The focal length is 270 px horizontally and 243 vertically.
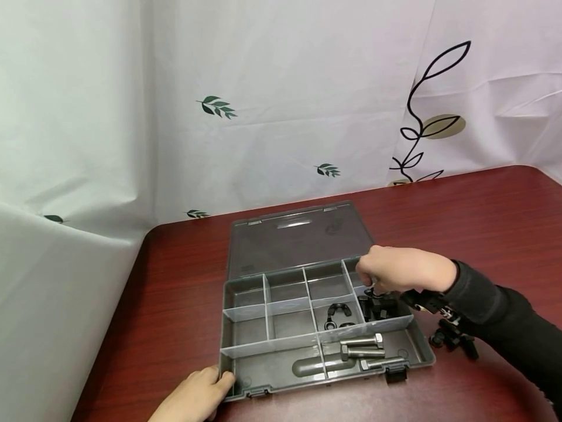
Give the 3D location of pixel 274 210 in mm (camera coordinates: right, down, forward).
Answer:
(-16, -2, 708)

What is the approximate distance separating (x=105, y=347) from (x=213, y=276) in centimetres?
22.3

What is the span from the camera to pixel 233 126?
51.5 cm

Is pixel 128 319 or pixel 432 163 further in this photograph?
pixel 432 163

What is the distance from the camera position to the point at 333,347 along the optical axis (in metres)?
0.42

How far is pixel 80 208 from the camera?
1.562 ft

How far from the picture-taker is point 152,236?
2.287 feet

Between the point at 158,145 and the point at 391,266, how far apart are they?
19.08 inches

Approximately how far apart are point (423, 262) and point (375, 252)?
6.2cm

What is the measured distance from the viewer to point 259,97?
47.4 cm

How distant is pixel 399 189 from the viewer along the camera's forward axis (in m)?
0.68

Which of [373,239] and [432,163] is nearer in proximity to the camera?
[373,239]

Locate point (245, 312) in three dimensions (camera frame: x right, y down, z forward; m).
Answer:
(-0.062, 0.193, 0.468)

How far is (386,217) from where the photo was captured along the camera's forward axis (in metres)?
0.62

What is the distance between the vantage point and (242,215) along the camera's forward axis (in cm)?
71.2

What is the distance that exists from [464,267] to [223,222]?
540 mm

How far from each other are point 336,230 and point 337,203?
137 mm

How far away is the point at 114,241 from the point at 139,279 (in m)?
0.17

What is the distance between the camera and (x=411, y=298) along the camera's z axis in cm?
34.2

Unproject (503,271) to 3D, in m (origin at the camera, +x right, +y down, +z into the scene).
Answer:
(0.370, 0.112, 0.431)
